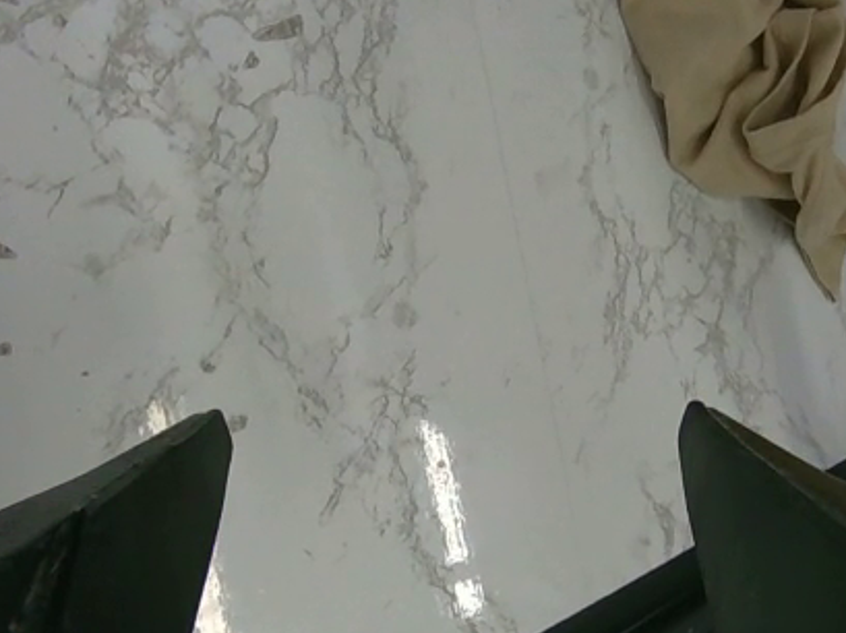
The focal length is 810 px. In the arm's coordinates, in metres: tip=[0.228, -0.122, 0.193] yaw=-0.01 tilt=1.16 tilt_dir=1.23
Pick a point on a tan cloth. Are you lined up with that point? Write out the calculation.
Tan cloth: at (739, 21)
Spot straight below the gripper: (152, 444)
Error right in the image: about 0.307 m
Error up in the image: about 0.246 m
Image right, in the arm's axes = (cos(yaw), sin(yaw)) = (cos(-0.01), sin(-0.01)) = (1.000, -0.010)
Image up, in the arm's axes = (-sin(yaw), cos(yaw)) = (0.010, 1.000)
Move = error right * image right + error up * image up = 0.307 * (1.000, -0.010) + 0.246 * (0.010, 1.000) = (0.309, 0.243) m
New position = tip + move = (0.228, -0.122) + (0.309, 0.243) = (0.537, 0.121) m
Length of the move = sqrt(0.309^2 + 0.243^2) = 0.393 m
Lined up (within 0.02 m)? 0.393 >= 0.02, so no
